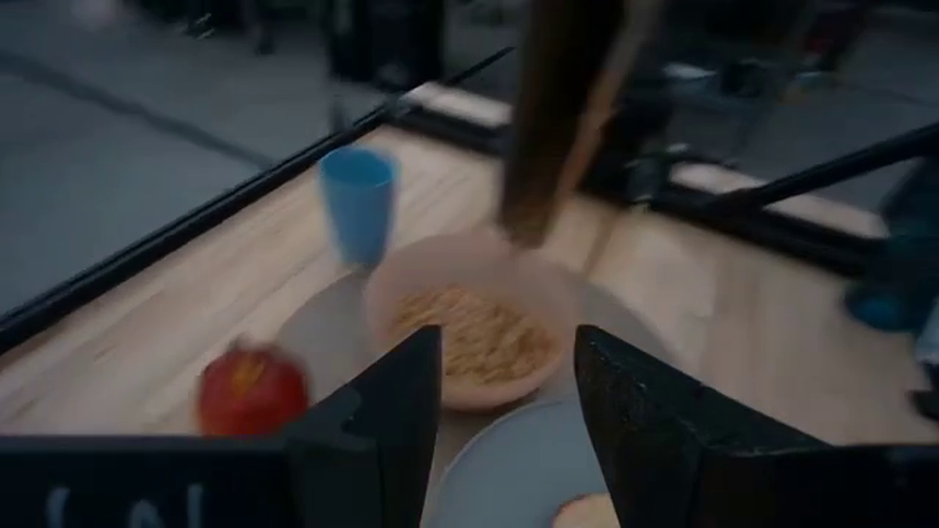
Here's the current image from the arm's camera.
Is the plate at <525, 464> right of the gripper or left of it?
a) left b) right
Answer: b
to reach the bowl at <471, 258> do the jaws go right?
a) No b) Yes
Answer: a
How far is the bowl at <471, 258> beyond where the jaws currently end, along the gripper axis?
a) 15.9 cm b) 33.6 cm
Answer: b
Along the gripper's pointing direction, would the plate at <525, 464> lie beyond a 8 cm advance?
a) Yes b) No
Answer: a
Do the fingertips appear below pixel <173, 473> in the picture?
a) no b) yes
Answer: a
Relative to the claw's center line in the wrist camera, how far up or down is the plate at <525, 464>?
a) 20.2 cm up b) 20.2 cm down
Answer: b
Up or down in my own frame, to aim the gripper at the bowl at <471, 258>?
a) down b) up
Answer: a
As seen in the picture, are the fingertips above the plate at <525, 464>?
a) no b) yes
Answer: b
